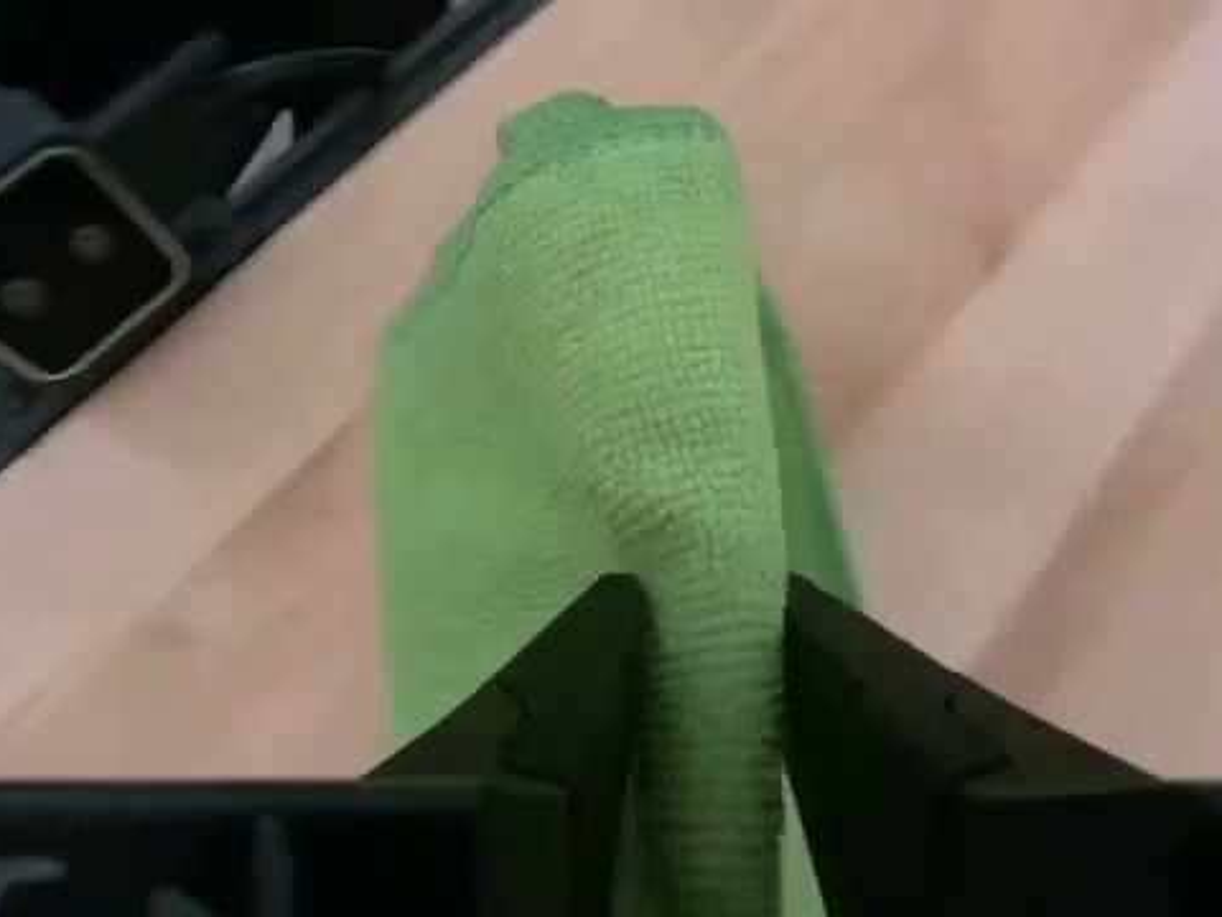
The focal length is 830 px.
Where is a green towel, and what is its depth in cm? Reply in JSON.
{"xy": [596, 449], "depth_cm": 10.3}
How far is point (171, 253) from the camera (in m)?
0.19
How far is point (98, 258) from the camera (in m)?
0.18
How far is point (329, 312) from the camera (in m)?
0.20
